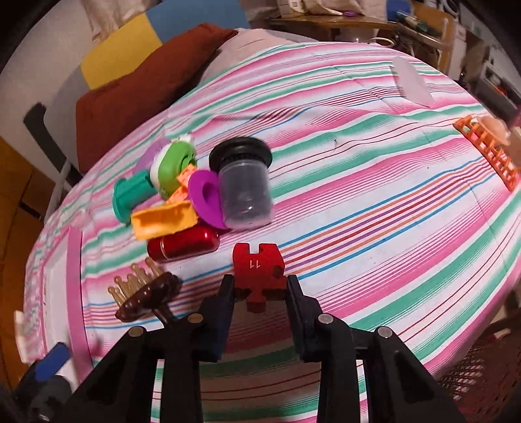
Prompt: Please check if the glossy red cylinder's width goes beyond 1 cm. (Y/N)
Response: Y

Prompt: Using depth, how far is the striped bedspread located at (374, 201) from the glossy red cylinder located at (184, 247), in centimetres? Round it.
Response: It's about 17 cm.

